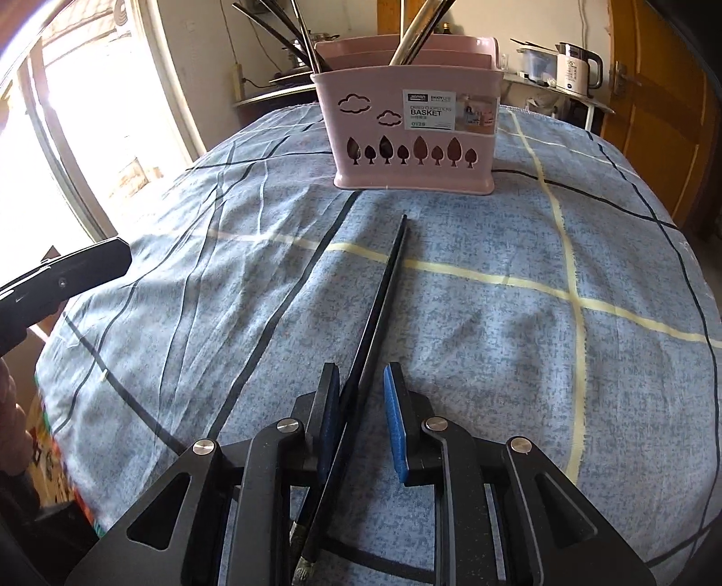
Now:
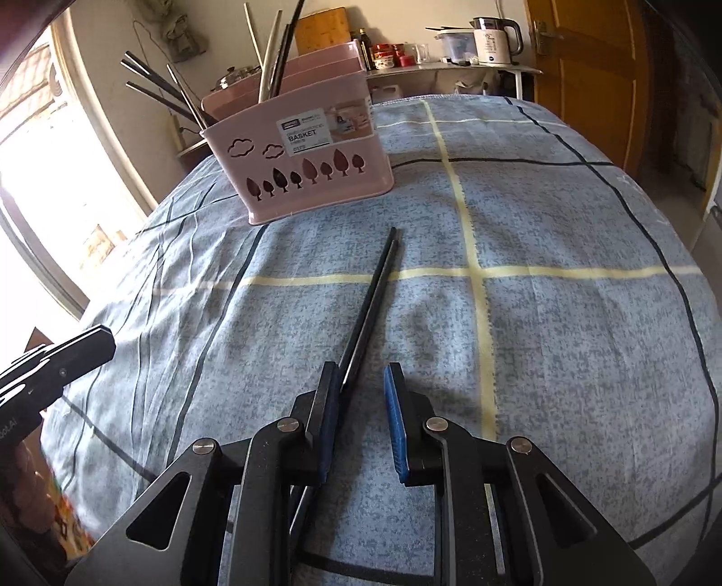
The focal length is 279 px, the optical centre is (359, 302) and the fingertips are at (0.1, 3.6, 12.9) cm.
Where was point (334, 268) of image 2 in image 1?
[442, 257]
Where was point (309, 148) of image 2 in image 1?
[428, 128]
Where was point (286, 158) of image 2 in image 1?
[400, 130]
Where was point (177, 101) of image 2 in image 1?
[292, 36]
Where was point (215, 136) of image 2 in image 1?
[328, 84]
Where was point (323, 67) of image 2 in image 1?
[460, 53]
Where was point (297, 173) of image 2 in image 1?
[407, 148]
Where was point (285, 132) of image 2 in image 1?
[409, 103]
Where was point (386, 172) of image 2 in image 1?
[489, 174]
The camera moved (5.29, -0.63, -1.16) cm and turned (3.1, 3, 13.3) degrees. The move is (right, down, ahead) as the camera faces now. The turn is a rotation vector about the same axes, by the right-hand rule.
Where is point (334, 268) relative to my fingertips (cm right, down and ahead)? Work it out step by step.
In image 1: (442, 257)
Lens distortion: small
Corrected for the turn = (442, 257) rotated by (-3.1, -3, -13.3) degrees = (415, 257)
Parallax in x = 415 - 334 = 81 px
Pixels from centre = 415 - 359 = 56 px
Depth = (focal length × move right - pixels from centre × move ahead) / parallax = (279 × 5.29 - 56 × (-1.16)) / 81 = (1475.91 - (-64.96)) / 81 = 1540.87 / 81 = 19.0 cm
Right of the camera = (x - centre x) × depth / focal length = (334 - 359) × 19.0 / 279 = -1.7 cm
Down from the camera = (y - centre y) × depth / focal length = (268 - 302) × 19.0 / 279 = -2.3 cm
Offset = (right, down, depth) - fingertips = (-1.7, -2.3, 19.0) - (0.1, 3.6, 12.9) = (-1.8, -5.9, 6.1) cm
If I closed now, would that point be between the fingertips? no
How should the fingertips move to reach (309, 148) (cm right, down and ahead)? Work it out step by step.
In image 1: (428, 128)
Lens distortion: too large to triangulate
Depth by eye ≈ 19.9 cm
Right of the camera ≈ -4.0 cm
Down from the camera ≈ -12.5 cm
Offset = (right, down, depth) - fingertips = (-4.0, -12.5, 19.9) - (0.1, 3.6, 12.9) = (-4.1, -16.1, 7.0) cm
If I closed now, would that point be between the fingertips? no
